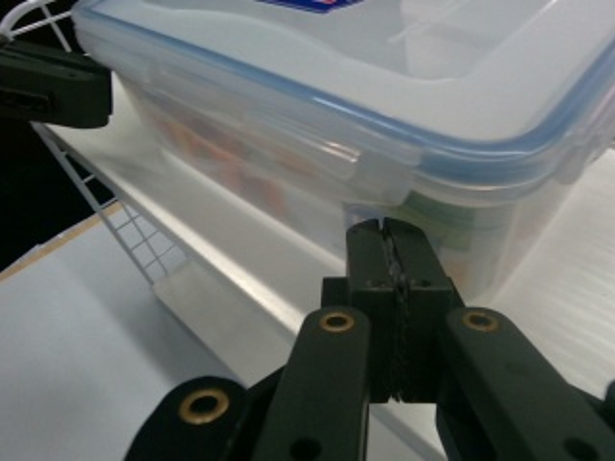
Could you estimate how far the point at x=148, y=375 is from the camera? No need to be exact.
about 0.36 m
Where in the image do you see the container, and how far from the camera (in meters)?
x=371, y=87, 0.10 m
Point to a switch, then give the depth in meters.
This image doesn't seem to have a switch in it.
